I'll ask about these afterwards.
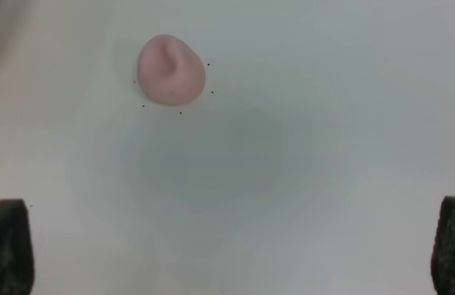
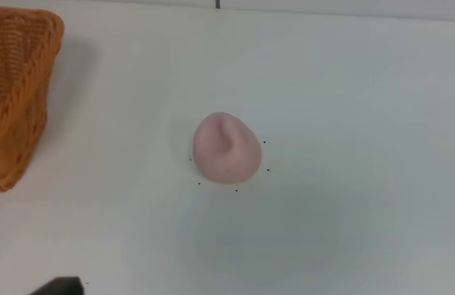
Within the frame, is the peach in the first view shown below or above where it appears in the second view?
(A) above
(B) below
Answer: (A)
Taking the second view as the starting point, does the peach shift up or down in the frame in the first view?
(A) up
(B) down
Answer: (A)
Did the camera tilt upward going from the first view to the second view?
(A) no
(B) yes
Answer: (B)
